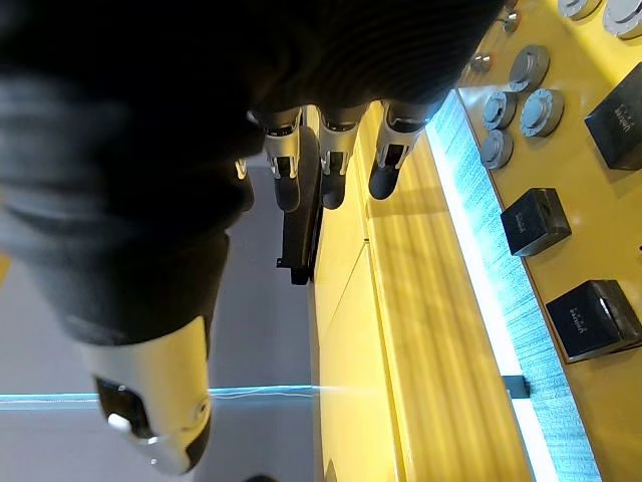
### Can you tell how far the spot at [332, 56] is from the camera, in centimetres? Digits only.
5.7

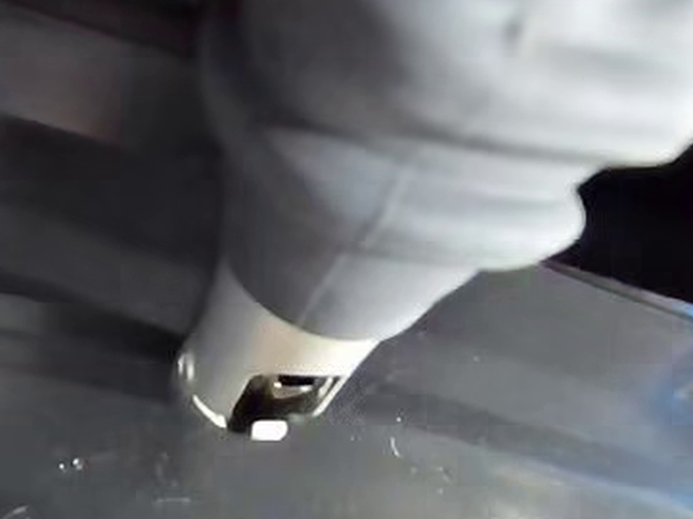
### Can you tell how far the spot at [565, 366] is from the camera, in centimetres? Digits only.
14.9

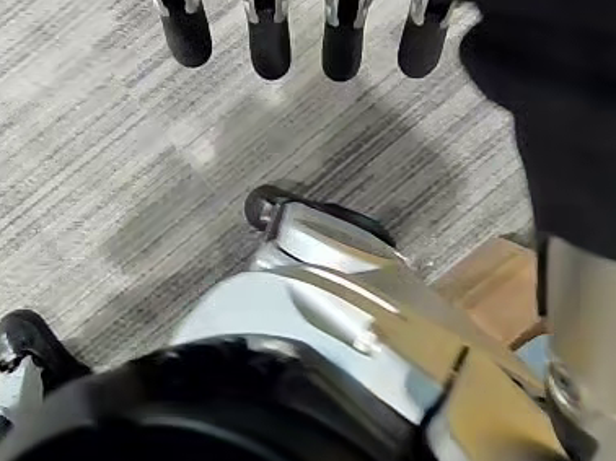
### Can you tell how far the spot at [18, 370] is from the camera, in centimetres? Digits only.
57.6

